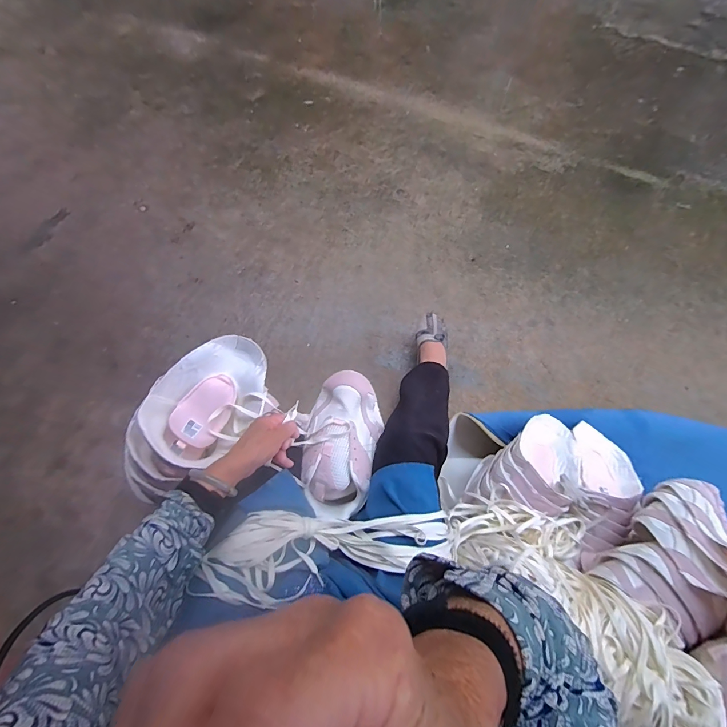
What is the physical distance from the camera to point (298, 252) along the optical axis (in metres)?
1.21

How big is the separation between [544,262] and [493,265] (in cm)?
18.2

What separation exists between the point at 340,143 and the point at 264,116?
35.3 centimetres

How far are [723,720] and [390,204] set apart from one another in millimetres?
1382

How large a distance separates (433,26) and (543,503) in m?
2.28

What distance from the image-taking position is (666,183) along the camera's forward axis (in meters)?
1.41

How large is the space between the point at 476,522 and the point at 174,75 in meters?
2.12

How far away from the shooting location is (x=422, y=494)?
1.791 feet

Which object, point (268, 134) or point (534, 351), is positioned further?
point (268, 134)

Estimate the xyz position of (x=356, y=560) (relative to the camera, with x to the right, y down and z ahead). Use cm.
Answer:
(-1.0, 27.5, 51.0)

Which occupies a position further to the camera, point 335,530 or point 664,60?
point 664,60

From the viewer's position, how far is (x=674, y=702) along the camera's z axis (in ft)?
1.52

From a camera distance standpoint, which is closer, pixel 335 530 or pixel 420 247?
pixel 335 530

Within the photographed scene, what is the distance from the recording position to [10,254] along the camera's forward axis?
1165mm

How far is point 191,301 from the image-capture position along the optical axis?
1.13m

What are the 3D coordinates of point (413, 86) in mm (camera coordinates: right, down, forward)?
(226, -1252, 1646)

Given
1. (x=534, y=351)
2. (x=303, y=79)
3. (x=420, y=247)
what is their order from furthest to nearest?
(x=303, y=79), (x=420, y=247), (x=534, y=351)

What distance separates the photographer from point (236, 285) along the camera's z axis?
1151mm

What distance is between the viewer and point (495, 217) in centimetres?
129.0

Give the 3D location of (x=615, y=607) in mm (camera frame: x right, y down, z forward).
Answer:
(364, 354, 528)

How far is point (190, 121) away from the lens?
58.85 inches

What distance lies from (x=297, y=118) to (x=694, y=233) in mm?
1567

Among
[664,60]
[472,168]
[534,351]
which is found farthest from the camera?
[664,60]
